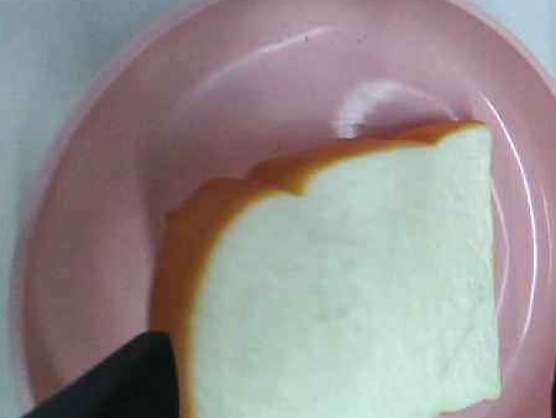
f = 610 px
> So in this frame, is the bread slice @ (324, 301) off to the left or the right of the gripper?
left
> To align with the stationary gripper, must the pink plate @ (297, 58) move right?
yes
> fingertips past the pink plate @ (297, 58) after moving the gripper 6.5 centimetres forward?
no
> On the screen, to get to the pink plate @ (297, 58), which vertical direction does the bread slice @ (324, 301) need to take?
up
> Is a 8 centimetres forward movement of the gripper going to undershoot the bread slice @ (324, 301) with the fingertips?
no
